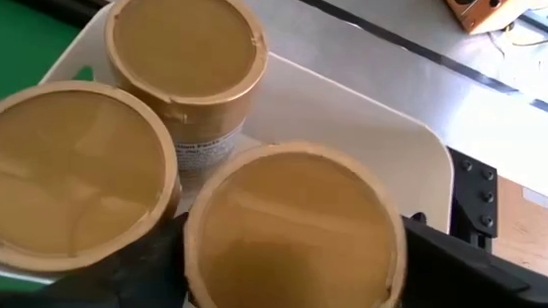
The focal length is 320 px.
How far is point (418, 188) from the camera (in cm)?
20.4
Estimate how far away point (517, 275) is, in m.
0.062
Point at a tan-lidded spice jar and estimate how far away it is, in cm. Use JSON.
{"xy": [295, 242], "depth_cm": 9.0}
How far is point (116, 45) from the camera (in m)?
0.117
